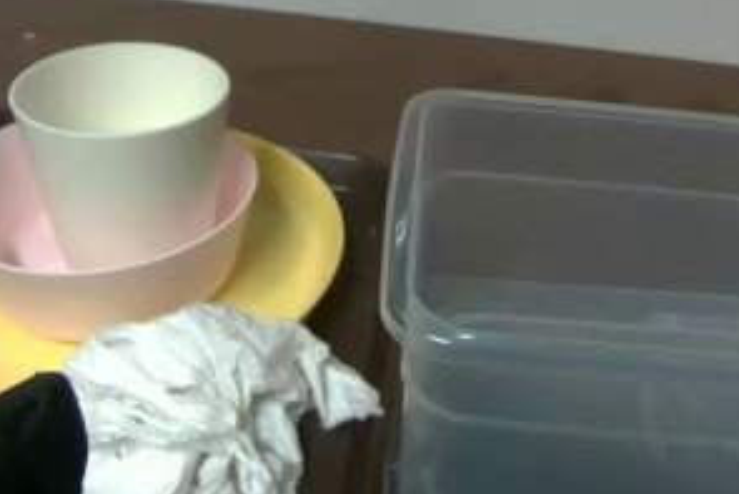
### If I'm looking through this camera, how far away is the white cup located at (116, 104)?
0.322 meters.

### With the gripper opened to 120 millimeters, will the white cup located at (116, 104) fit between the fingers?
Yes.

